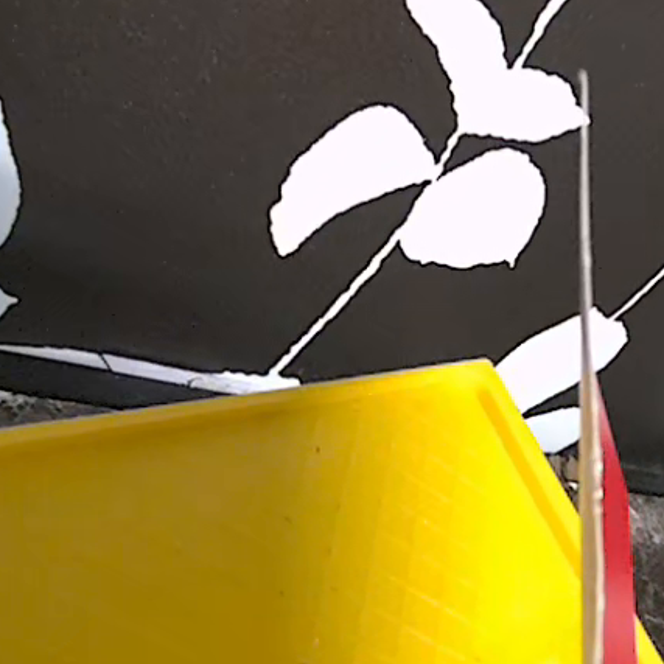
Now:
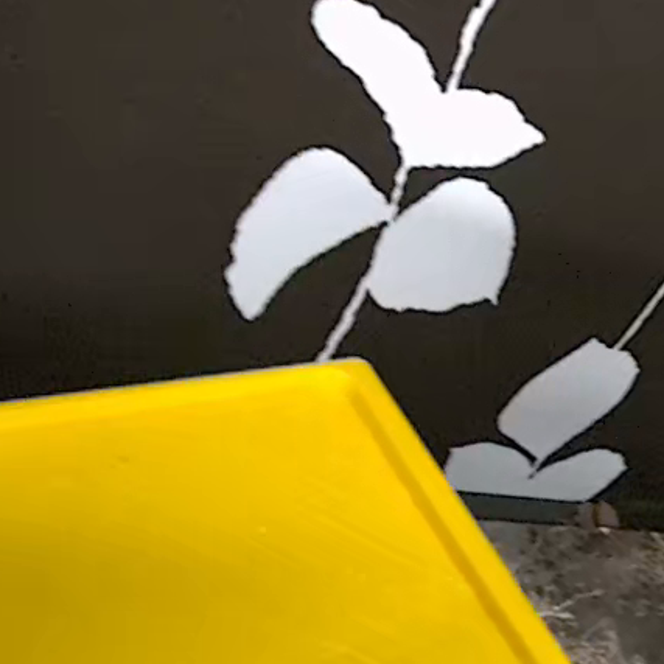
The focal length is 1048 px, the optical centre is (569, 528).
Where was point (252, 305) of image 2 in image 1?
[288, 243]
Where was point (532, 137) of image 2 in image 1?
[578, 119]
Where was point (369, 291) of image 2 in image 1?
[399, 242]
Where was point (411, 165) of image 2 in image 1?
[464, 131]
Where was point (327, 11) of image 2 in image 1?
out of view
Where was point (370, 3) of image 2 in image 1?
out of view
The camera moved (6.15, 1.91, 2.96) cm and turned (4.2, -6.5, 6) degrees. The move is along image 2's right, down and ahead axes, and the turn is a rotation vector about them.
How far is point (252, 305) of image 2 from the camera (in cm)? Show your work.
In image 1: (288, 243)
Lens distortion: small, but non-square pixels can throw off triangulation
Depth: about 48.6 cm
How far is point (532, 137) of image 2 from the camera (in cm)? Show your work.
In image 1: (578, 119)
Lens distortion: small, but non-square pixels can throw off triangulation
Depth: about 47.2 cm
